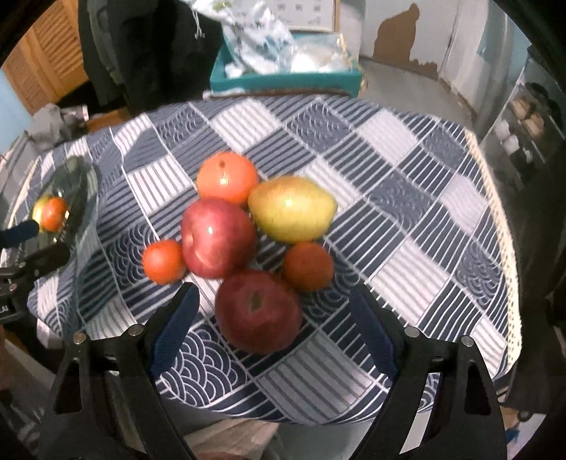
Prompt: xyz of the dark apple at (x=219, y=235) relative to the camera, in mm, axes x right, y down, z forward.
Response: (-41, 5, 161)

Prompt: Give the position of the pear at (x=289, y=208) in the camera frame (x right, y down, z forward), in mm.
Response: (13, -17, 178)

